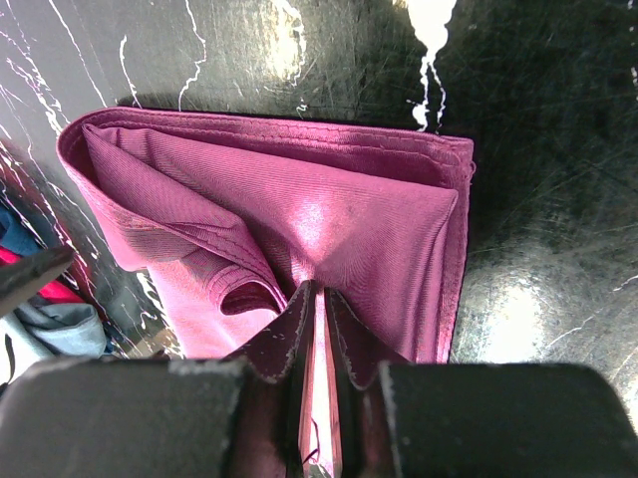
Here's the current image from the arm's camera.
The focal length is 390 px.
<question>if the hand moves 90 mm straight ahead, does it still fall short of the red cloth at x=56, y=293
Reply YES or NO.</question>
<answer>YES</answer>
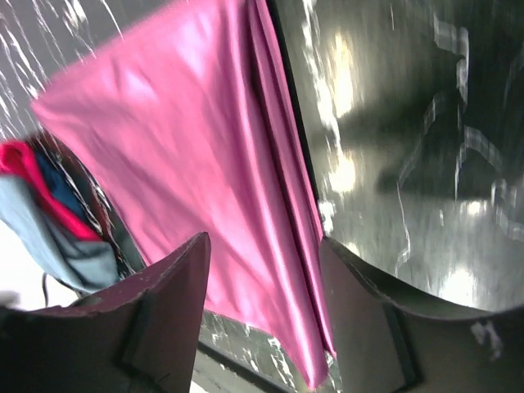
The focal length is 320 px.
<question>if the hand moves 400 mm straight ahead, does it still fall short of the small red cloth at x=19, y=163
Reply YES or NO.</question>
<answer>NO</answer>
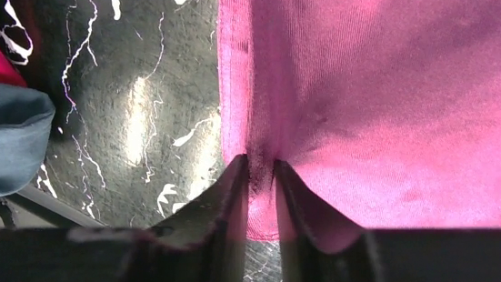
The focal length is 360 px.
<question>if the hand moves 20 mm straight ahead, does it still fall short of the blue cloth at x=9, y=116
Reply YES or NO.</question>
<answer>YES</answer>
